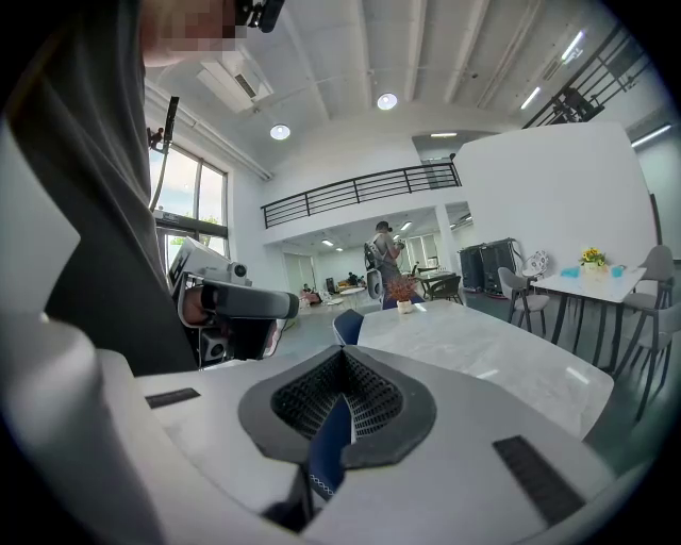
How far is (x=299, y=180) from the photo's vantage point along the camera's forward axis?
4714 mm

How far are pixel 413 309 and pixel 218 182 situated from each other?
5580 mm

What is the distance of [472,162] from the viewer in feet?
9.419

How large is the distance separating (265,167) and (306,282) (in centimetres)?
493.5

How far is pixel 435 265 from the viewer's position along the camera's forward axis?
6.611 meters

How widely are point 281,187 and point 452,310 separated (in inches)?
221.89

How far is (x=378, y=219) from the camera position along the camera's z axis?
4.456 meters

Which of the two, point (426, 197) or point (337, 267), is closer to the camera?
point (426, 197)

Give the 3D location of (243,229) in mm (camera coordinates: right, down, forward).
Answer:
(-2761, -1064, 4012)

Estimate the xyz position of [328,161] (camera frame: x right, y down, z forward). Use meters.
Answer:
(-0.452, -3.334, 4.520)

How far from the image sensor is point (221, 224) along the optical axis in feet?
12.338

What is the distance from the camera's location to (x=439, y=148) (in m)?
4.753

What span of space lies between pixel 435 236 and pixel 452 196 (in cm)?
313.9

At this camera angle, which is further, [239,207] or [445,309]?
[239,207]

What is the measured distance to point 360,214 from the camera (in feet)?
13.978

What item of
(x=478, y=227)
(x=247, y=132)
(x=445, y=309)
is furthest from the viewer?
(x=247, y=132)

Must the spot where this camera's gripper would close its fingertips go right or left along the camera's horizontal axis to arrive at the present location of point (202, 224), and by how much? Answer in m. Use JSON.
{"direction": "left", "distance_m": 3.384}

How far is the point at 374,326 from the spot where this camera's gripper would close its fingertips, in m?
0.896

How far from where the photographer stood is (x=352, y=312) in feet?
3.585

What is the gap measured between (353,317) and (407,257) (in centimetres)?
654.4

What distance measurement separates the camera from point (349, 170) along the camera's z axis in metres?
4.409

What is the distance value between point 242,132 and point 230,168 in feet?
4.635

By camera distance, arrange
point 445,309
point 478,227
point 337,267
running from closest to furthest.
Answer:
point 445,309 < point 478,227 < point 337,267

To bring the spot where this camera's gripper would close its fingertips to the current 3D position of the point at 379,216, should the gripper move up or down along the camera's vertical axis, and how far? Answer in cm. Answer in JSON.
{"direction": "up", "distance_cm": 143.9}

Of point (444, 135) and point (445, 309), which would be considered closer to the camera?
point (445, 309)

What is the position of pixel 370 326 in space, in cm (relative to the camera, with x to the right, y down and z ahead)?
(17.0, 35.5, 93.8)

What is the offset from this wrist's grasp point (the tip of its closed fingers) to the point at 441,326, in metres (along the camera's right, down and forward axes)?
(0.494, 0.237, 0.597)
